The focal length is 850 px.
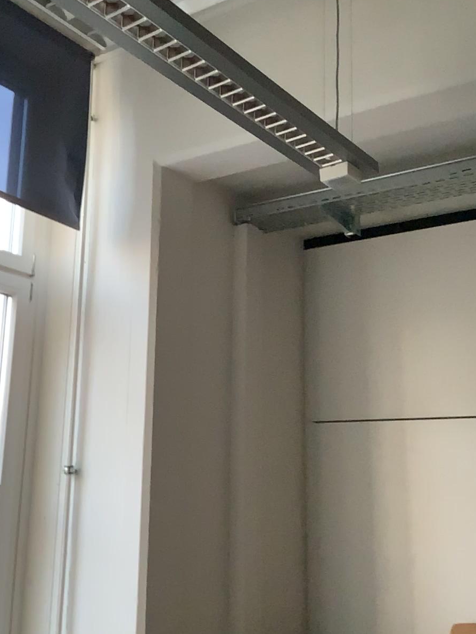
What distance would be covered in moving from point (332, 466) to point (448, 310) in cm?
83

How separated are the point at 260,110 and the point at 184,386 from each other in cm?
143

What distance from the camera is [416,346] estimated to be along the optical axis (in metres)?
3.65

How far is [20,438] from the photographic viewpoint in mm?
3198

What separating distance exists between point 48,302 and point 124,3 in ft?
5.92

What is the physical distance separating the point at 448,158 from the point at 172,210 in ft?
3.41

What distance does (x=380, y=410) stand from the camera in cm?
368

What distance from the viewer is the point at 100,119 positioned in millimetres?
3388

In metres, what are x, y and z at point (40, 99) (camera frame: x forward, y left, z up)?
(3.43, 0.81, 0.90)

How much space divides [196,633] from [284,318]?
135cm

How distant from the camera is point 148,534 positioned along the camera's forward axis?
9.63 feet

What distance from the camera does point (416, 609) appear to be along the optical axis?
3.44 metres

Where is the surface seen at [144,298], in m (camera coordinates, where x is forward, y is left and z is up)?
(3.07, 0.34, 0.07)

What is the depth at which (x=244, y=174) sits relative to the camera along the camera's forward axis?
11.0 ft

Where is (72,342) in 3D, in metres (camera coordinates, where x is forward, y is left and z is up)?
(3.21, 0.63, -0.10)

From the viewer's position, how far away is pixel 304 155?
7.22 ft

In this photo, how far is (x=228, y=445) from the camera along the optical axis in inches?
133
